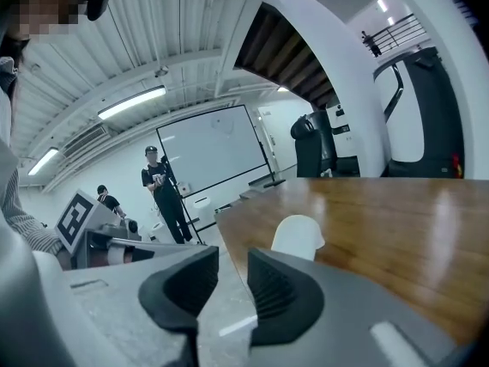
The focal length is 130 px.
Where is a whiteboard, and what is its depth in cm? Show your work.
Position in the image: (210, 148)
Endpoints: (199, 114), (224, 181)
Size in the image = sqrt((224 - 199)^2 + (181 - 114)^2) = 72 px
Real size: about 90.4 cm
Distance = focal length * real size / size in the image = 130 * 90.4 / 72 = 163.2 cm
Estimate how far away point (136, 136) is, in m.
2.707
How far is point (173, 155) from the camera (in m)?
1.419
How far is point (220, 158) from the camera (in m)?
1.578
